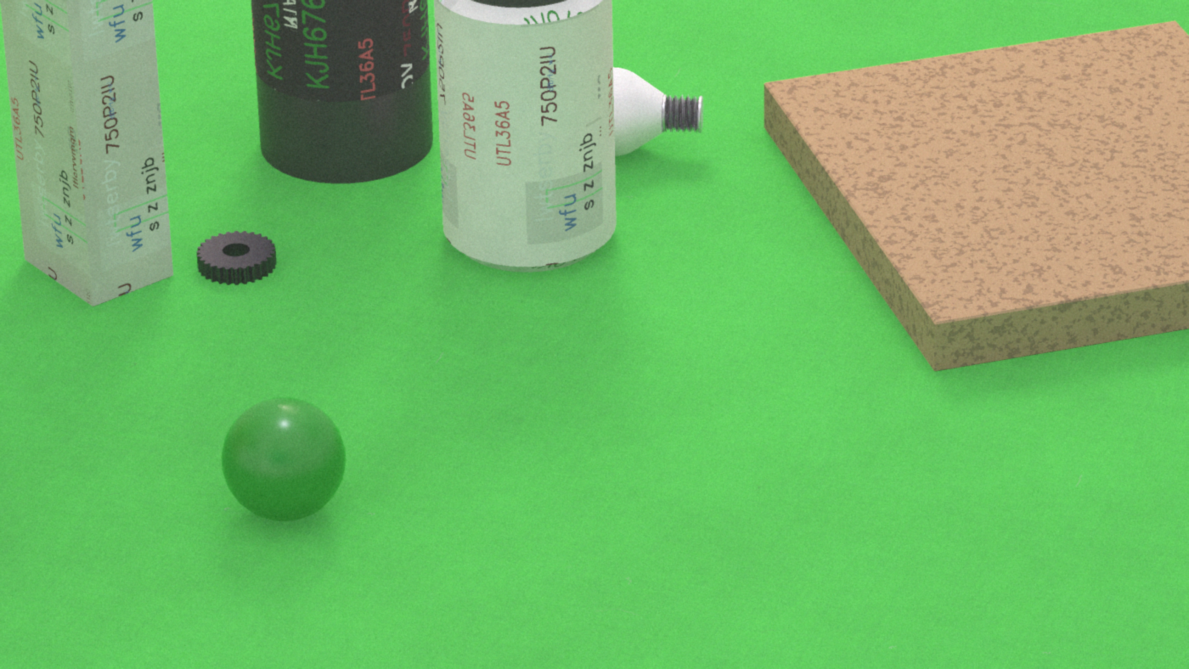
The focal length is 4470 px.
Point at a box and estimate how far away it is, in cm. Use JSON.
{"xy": [1008, 188], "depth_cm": 187.2}
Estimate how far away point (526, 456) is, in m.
1.740
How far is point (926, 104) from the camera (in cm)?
193.9
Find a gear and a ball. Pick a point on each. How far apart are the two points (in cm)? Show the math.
Gear: at (236, 257), depth ~ 186.5 cm
Ball: at (283, 458), depth ~ 167.4 cm
Difference across the image ~ 8.5 cm
Depth difference = 186.5 - 167.4 = 19.1 cm
Total distance = sqrt(difference across the image**2 + depth difference**2) = sqrt(8.5**2 + 19.1**2) = 20.9 cm
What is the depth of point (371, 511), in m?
1.708
